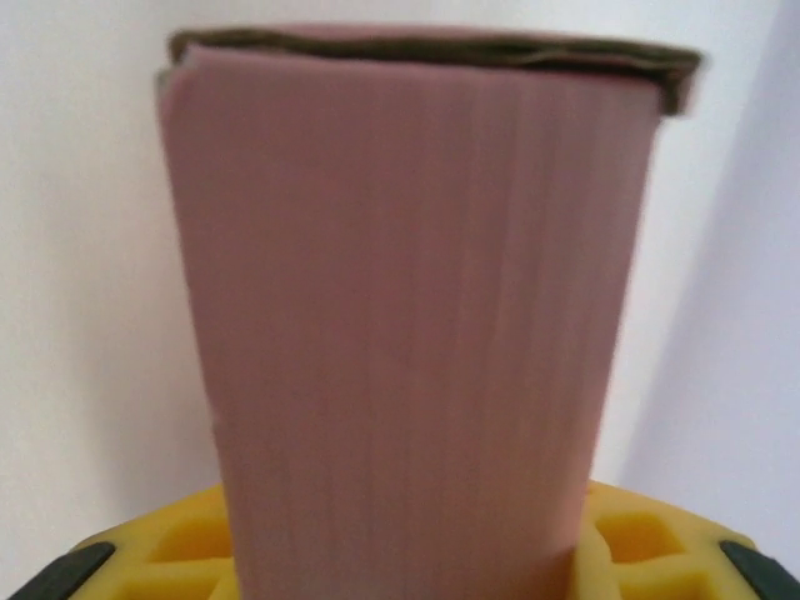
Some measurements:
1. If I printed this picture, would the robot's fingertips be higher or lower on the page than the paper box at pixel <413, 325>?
lower
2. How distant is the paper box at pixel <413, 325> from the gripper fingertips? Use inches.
2.2
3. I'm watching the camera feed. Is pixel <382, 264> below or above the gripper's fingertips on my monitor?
above
